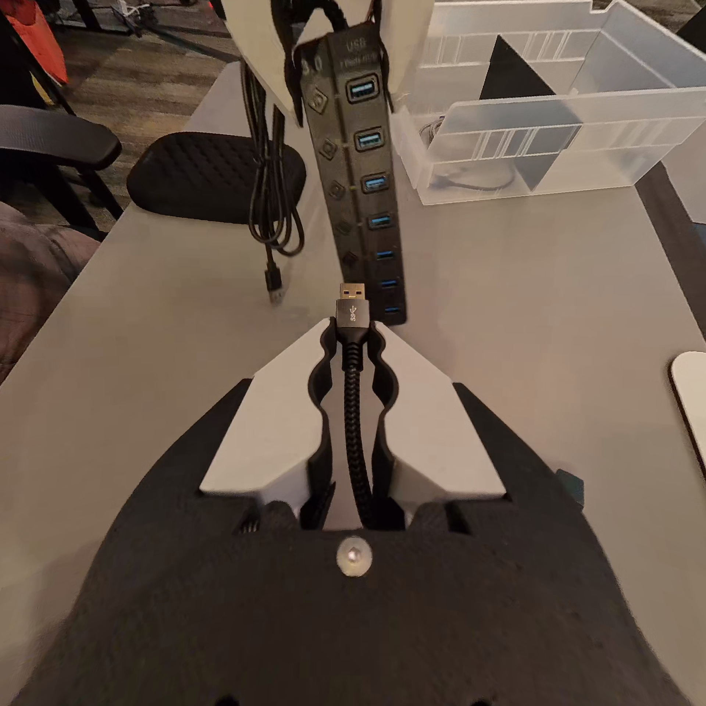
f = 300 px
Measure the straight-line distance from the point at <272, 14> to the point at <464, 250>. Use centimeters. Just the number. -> 23.6
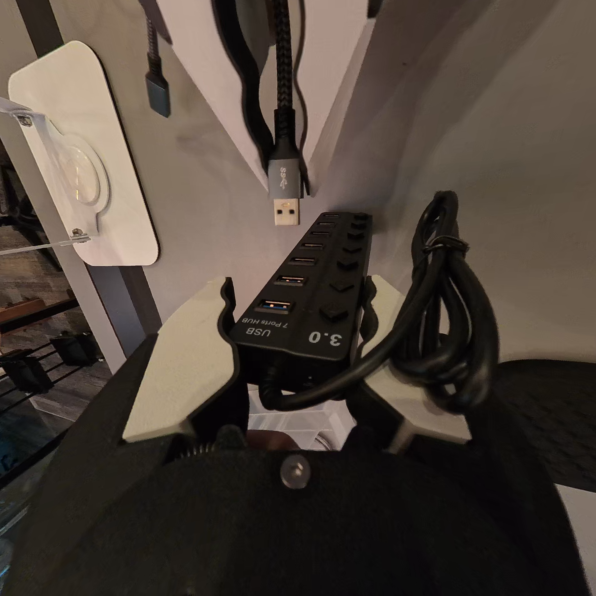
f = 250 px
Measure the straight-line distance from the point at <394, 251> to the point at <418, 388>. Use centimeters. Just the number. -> 17.5
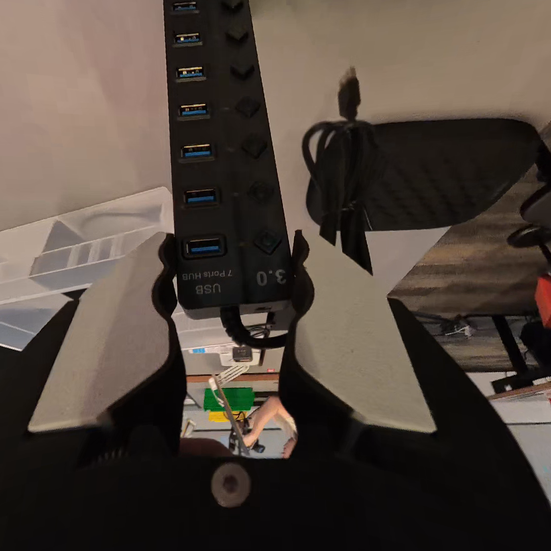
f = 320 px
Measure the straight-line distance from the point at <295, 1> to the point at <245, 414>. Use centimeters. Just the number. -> 201.4
